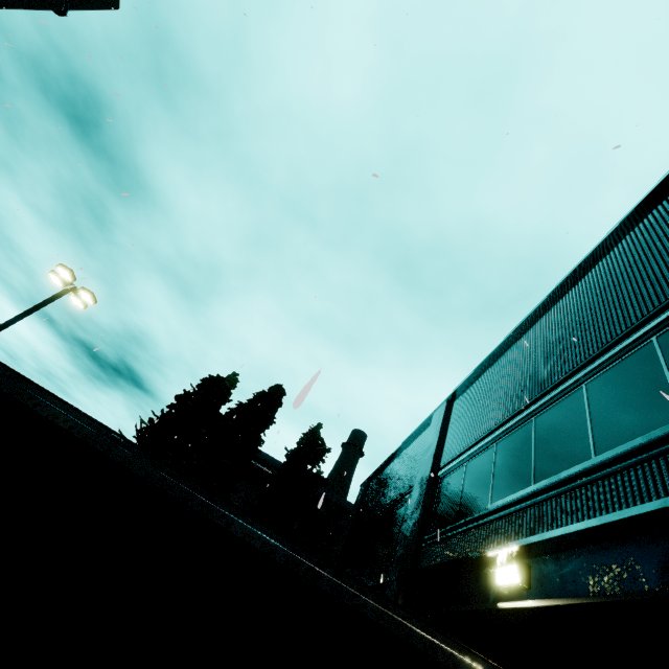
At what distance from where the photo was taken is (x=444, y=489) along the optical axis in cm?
817

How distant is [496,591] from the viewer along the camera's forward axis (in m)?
4.64

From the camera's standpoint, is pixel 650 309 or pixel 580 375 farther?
pixel 580 375

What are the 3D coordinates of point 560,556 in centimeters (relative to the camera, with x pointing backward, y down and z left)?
(-392, 261, -265)

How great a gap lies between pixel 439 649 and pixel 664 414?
135 inches

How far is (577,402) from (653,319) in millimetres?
1549

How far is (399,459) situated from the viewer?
13172 mm

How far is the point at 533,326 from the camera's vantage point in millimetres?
7688

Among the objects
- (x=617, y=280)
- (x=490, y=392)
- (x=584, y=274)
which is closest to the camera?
(x=617, y=280)

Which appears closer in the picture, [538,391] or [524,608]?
[524,608]

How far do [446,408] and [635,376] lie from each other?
6.05m

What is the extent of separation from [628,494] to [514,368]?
4.24 metres

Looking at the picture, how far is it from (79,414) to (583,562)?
5.50 m

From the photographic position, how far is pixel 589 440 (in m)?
4.58

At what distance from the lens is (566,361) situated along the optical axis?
579cm

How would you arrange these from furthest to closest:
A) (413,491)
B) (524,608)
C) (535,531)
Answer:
(413,491), (535,531), (524,608)

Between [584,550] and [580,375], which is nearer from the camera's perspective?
[584,550]

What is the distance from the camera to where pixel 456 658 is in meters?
2.81

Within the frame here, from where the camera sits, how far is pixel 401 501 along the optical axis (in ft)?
34.1

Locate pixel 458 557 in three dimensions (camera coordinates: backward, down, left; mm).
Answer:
(-5426, 3620, -2009)

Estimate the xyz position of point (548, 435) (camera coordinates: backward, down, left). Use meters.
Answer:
(-5.46, 1.65, -3.49)

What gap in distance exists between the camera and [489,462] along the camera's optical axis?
267 inches

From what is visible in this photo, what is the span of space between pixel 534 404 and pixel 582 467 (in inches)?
74.7
